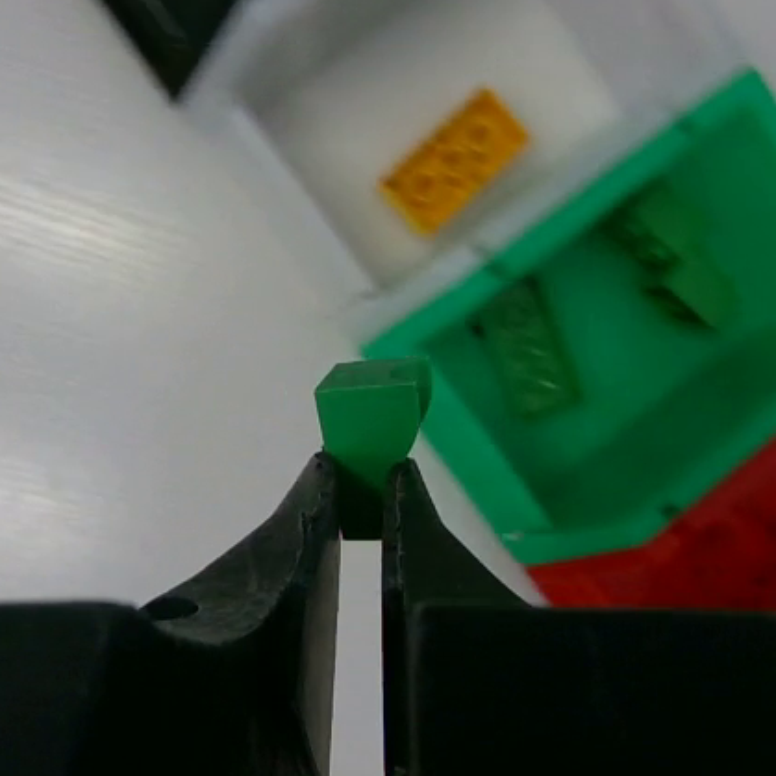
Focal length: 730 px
Input: Would placing the orange brick at column 439, row 180 require less free space than placing the green container at column 682, row 399?
Output: yes
Input: With a close-up lens at one fixed working distance, which of the green container at column 682, row 399 or the orange brick at column 439, row 180 would take more scanning to image completely?
Output: the green container
